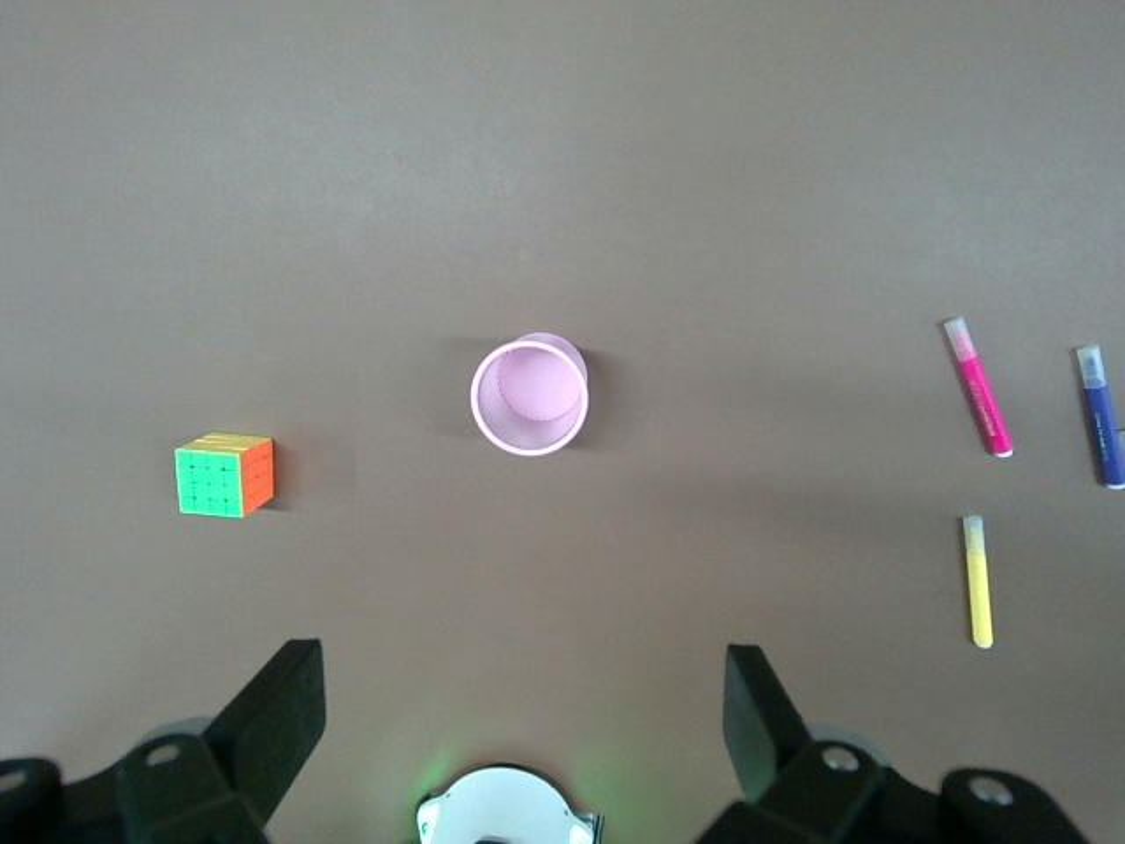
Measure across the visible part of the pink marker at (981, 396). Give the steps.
Actual size ≈ 13.3 cm
Edge pixels: (952, 318), (1004, 458)
Apparent size = √((1004 - 952)² + (458 - 318)²) = 149 px
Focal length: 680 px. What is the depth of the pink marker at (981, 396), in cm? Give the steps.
Depth = focal length × actual size / apparent size = 680 × 13.3 / 149 = 60.7 cm
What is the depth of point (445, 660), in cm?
68.5
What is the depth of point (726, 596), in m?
0.65
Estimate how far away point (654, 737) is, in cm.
69.0
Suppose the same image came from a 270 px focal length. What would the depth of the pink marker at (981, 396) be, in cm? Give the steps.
Depth = focal length × actual size / apparent size = 270 × 13.3 / 149 = 24.1 cm
